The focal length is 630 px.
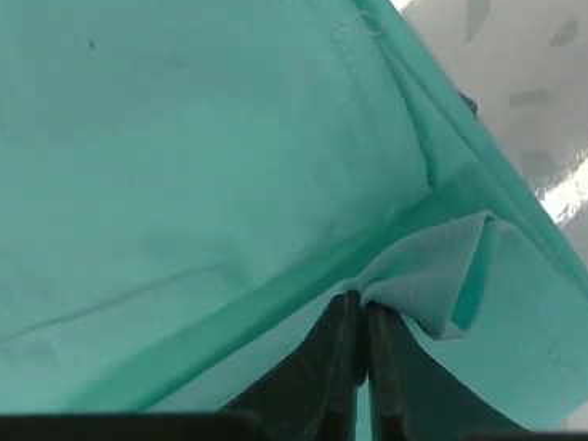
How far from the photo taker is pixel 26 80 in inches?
7.41

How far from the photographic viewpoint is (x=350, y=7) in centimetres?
17.1

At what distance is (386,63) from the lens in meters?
0.17

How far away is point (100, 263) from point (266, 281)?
51 mm

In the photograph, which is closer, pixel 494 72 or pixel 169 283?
pixel 494 72

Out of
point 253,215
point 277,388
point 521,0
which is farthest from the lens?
point 253,215

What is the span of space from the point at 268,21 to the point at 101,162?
63 millimetres

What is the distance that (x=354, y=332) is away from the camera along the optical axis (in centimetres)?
11.8

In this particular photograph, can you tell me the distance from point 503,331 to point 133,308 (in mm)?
113

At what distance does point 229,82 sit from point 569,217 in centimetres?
10.4

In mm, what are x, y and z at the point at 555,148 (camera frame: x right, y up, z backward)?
(74, 21, -172)

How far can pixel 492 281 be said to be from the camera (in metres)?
0.18

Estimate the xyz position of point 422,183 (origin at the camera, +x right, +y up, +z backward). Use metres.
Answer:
(0.037, 0.011, -0.179)

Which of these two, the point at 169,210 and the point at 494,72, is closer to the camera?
the point at 494,72

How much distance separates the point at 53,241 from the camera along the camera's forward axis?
199 millimetres

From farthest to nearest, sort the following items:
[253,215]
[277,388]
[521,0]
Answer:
[253,215]
[521,0]
[277,388]

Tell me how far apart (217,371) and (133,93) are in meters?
0.09

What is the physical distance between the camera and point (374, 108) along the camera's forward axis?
17.5 cm

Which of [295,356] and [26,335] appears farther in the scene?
[26,335]

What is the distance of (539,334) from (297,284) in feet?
0.24

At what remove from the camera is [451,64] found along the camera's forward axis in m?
0.17

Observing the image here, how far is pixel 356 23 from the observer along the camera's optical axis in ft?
0.56

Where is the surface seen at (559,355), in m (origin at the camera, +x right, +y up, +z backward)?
(0.081, -0.041, -0.182)
